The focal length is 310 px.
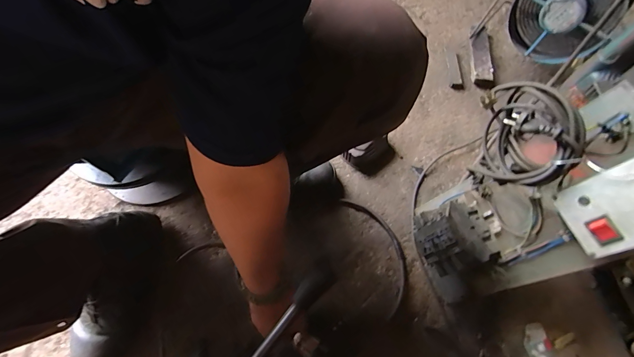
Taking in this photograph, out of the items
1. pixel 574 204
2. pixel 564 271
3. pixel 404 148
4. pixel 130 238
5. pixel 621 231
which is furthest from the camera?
pixel 404 148

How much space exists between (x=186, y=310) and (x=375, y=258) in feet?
1.221

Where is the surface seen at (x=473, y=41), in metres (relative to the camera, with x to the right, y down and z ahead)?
(0.410, -0.357, 0.808)

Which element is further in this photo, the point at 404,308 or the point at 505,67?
the point at 505,67

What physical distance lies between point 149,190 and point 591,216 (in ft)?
2.529

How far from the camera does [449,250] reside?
0.476m

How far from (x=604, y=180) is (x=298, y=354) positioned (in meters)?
0.548

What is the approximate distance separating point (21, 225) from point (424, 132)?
763 millimetres

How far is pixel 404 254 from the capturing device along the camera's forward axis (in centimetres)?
63.0

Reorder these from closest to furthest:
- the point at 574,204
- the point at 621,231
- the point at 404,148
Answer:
the point at 621,231, the point at 574,204, the point at 404,148

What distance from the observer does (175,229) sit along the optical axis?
65.8 centimetres

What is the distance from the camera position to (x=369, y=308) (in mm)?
588

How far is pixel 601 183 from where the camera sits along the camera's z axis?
37.3cm

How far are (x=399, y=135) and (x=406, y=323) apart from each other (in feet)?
1.330

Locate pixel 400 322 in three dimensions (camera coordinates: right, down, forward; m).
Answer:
(0.156, 0.269, 0.578)

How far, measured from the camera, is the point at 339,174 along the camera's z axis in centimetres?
70.1

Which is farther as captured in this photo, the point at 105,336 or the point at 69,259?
the point at 105,336

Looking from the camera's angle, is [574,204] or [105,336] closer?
[574,204]

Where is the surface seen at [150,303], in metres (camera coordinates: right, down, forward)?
(-0.288, 0.216, 0.536)

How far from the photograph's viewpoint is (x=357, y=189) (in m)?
0.683

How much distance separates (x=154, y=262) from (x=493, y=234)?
0.602 meters

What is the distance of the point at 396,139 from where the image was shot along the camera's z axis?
73.3 cm

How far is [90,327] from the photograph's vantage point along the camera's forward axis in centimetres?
52.9
